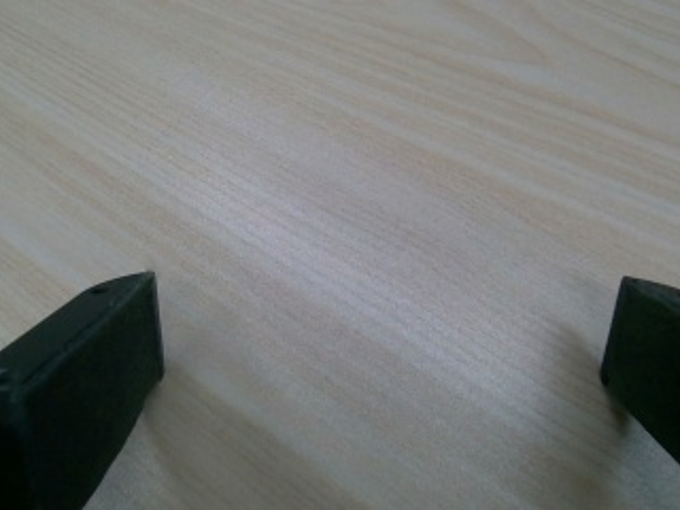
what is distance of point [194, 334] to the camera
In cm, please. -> 10.3
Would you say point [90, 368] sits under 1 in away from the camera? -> No
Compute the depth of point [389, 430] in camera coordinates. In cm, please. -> 9.5
